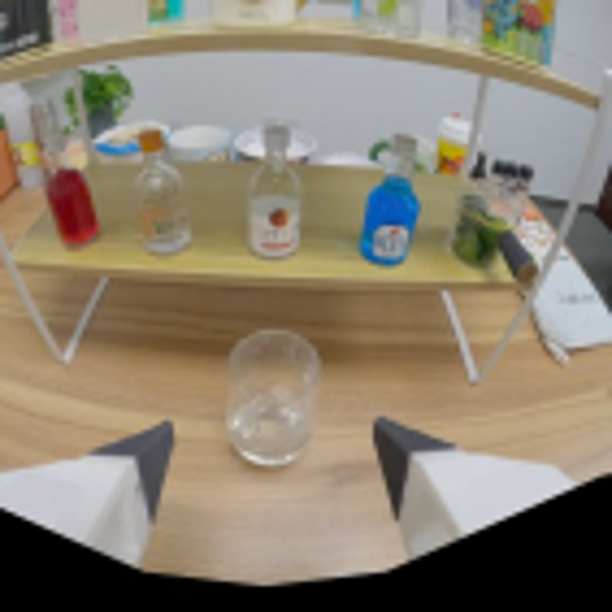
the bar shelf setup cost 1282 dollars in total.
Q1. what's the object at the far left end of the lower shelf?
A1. a clear bottle with red liquid in it

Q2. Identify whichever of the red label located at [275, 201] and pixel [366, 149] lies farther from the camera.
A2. Pixel [366, 149].

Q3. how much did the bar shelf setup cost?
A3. it cost 1282 dollars in total.

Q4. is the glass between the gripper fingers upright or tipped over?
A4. it's standing upright on the table.

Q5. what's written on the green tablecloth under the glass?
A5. there's no tablecloth, just a bare wooden surface

